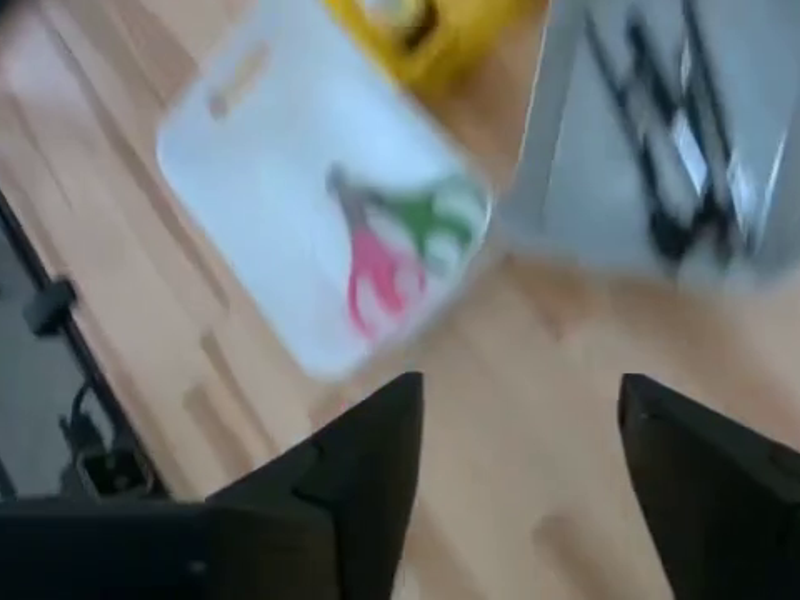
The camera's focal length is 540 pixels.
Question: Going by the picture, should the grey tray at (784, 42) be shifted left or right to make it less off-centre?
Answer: left

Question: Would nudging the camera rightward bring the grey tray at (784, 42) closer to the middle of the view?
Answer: yes

